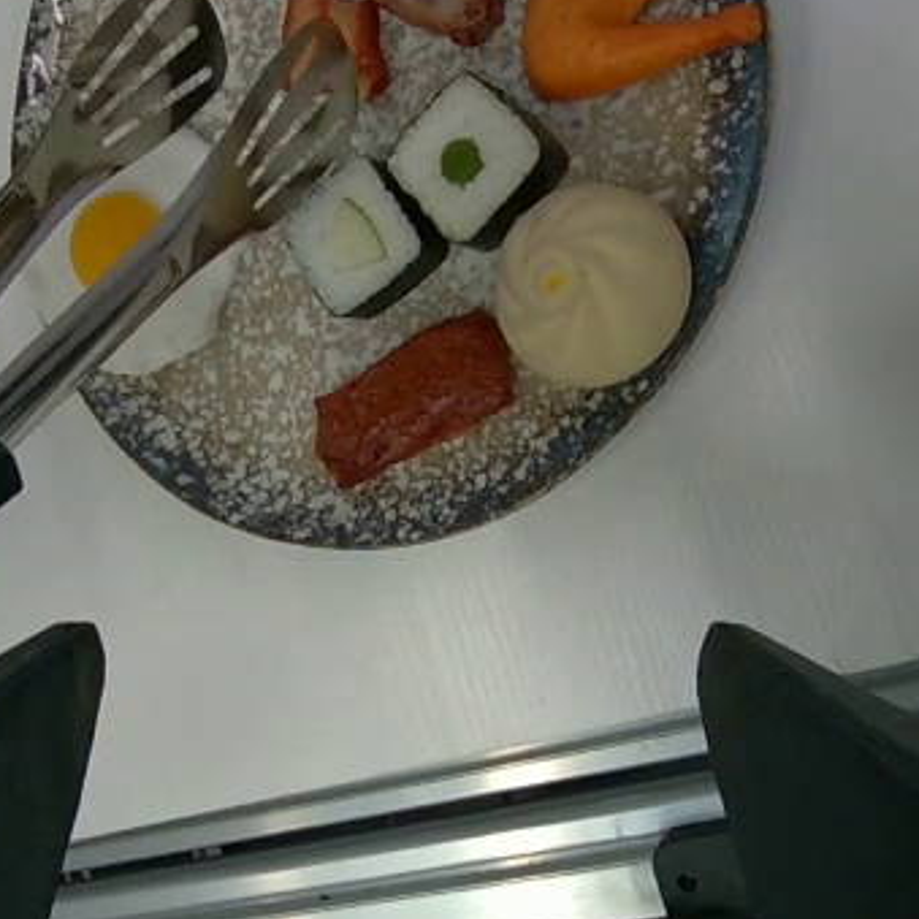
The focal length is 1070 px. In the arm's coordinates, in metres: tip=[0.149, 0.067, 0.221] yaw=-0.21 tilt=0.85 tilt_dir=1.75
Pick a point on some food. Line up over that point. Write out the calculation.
Food: pixel (443, 380)
Where the gripper would land: (670, 510)
Gap right in the picture ≈ -0.067 m
Gap up in the picture ≈ 0.043 m
Picture right, in the arm's axes = (cos(yaw), sin(yaw)) = (cos(-0.21), sin(-0.21)) = (0.978, -0.208)
Picture up, in the arm's axes = (-sin(yaw), cos(yaw)) = (0.208, 0.978)
Move = gap right * picture right + gap up * picture up = -0.067 * (0.978, -0.208) + 0.043 * (0.208, 0.978) = (-0.057, 0.056) m
Target = tip + move = (0.149, 0.067) + (-0.057, 0.056) = (0.092, 0.123) m
Distance to move = sqrt((-0.057)^2 + 0.056^2) = 0.080 m
Lined up to begin with (within 0.02 m)? 0.080 >= 0.02, so no
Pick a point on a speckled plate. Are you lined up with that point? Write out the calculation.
Speckled plate: pixel (220, 426)
Where the gripper would land: (670, 510)
Gap right in the picture ≈ -0.161 m
Gap up in the picture ≈ 0.028 m
Picture right, in the arm's axes = (cos(yaw), sin(yaw)) = (cos(-0.21), sin(-0.21)) = (0.978, -0.208)
Picture up, in the arm's axes = (-sin(yaw), cos(yaw)) = (0.208, 0.978)
Move = gap right * picture right + gap up * picture up = -0.161 * (0.978, -0.208) + 0.028 * (0.208, 0.978) = (-0.152, 0.061) m
Target = tip + move = (0.149, 0.067) + (-0.152, 0.061) = (-0.003, 0.128) m
Distance to move = sqrt((-0.152)^2 + 0.061^2) = 0.164 m
Lined up (within 0.02 m)? 0.164 >= 0.02, so no
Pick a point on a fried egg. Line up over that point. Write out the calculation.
Fried egg: pixel (117, 215)
Where the gripper would land: (670, 510)
Gap right in the picture ≈ -0.193 m
Gap up in the picture ≈ 0.105 m
Picture right, in the arm's axes = (cos(yaw), sin(yaw)) = (cos(-0.21), sin(-0.21)) = (0.978, -0.208)
Picture up, in the arm's axes = (-sin(yaw), cos(yaw)) = (0.208, 0.978)
Move = gap right * picture right + gap up * picture up = -0.193 * (0.978, -0.208) + 0.105 * (0.208, 0.978) = (-0.167, 0.143) m
Target = tip + move = (0.149, 0.067) + (-0.167, 0.143) = (-0.018, 0.210) m
Distance to move = sqrt((-0.167)^2 + 0.143^2) = 0.220 m
Lined up to begin with (within 0.02 m)? 0.220 >= 0.02, so no
